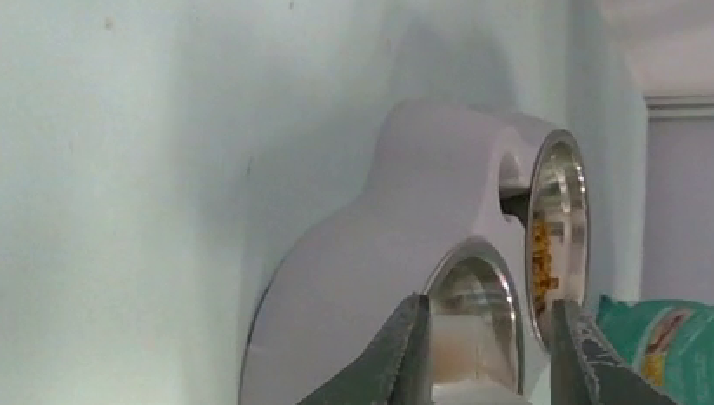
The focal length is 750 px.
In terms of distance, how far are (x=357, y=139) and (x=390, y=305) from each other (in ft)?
0.308

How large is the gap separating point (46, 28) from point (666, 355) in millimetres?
527

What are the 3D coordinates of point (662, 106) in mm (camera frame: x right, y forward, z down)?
(451, 1046, -143)

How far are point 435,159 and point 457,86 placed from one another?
0.350ft

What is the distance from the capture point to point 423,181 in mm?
326

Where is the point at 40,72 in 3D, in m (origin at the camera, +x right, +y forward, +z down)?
(-0.076, 0.204, -0.032)

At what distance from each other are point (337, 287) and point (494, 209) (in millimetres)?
94

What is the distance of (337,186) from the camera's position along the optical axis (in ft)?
1.047

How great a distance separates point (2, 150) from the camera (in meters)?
0.196

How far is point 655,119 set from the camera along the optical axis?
1064 mm

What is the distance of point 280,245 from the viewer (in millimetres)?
287

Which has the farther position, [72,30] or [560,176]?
[560,176]

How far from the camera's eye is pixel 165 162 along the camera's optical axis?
9.41 inches

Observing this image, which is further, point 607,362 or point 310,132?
point 310,132

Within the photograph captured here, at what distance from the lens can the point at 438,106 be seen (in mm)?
355

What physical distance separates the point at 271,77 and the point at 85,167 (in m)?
0.086

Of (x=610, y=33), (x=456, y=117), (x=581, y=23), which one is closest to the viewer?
(x=456, y=117)

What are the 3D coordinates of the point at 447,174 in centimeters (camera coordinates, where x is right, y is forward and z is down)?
(4.0, 32.7, -1.2)

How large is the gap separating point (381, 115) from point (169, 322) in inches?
5.88

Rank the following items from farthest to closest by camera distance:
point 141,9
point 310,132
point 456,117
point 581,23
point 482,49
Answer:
point 581,23
point 482,49
point 456,117
point 310,132
point 141,9

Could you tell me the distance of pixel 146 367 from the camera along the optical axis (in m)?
0.233

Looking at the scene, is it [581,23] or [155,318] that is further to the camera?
[581,23]

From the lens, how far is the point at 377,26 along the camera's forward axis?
0.348 m
